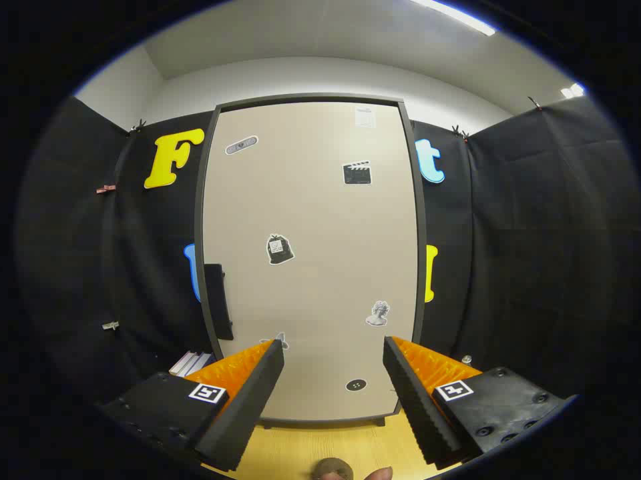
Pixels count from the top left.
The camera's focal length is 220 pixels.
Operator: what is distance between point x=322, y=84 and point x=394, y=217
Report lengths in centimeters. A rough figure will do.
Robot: 114
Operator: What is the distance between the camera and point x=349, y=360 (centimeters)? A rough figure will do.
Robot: 32
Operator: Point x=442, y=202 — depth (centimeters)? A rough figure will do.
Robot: 94
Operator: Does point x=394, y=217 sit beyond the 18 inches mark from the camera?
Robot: no
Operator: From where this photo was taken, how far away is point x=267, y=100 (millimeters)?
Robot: 349
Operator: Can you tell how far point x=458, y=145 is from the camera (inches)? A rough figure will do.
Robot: 37
